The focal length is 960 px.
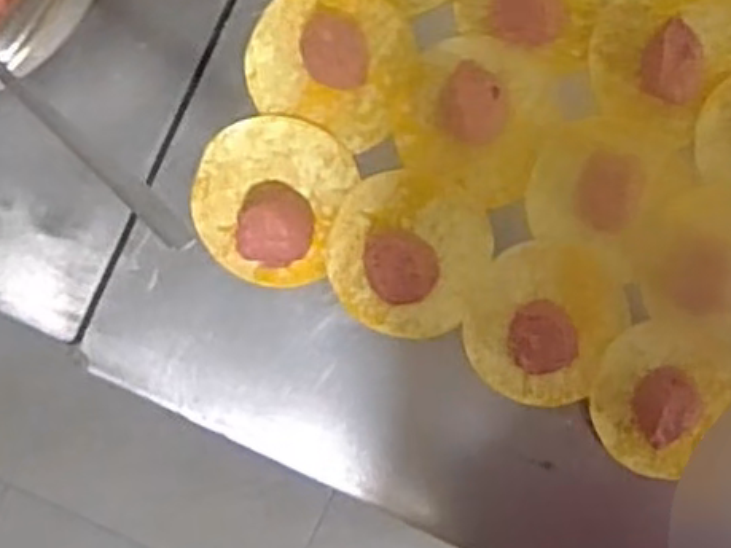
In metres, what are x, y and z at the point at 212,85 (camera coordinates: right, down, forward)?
(-0.072, -0.093, 0.507)

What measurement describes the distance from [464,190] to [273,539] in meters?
0.990

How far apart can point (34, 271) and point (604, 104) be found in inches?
12.01

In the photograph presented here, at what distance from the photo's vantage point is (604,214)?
1.600 feet

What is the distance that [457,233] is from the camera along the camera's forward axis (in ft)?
1.627

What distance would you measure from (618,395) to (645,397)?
14 millimetres

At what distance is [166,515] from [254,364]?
961 mm

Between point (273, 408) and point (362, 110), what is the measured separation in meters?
0.161

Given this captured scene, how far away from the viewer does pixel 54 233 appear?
53.3 cm

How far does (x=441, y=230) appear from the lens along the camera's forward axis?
0.497m

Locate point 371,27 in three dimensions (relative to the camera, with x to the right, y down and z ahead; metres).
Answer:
(0.006, -0.123, 0.499)

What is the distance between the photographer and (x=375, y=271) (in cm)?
48.6

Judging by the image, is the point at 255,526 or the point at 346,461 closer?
the point at 346,461

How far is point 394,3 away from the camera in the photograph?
19.54 inches

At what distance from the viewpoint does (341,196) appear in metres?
0.504

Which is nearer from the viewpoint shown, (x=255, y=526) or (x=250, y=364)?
(x=250, y=364)

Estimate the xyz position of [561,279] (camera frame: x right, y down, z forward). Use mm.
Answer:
(102, 3, 491)

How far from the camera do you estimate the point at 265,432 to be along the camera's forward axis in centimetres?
51.9

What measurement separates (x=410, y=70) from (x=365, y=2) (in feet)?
0.130

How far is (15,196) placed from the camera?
535 millimetres
